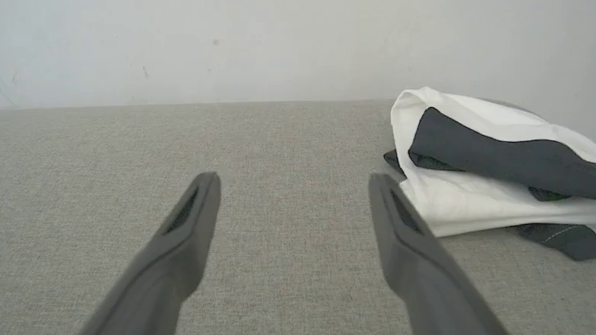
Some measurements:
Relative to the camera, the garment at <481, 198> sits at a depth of 26.4 centimetres.
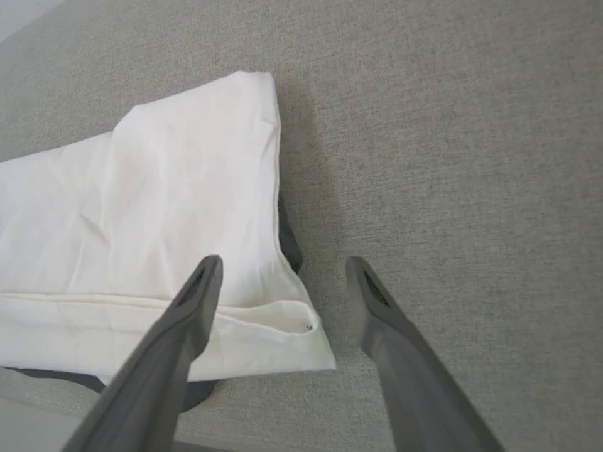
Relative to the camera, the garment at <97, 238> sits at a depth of 18.9 centimetres.
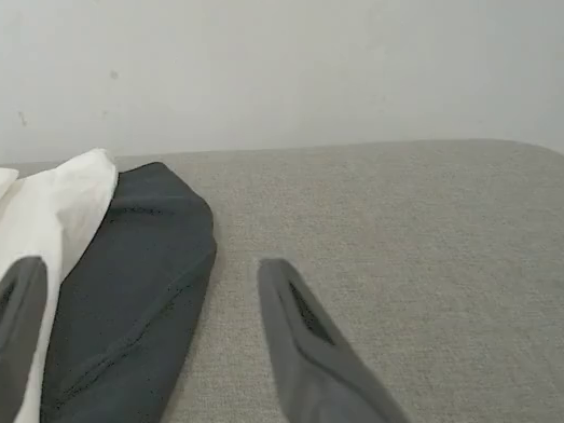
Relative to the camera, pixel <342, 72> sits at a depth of 64.5 centimetres.
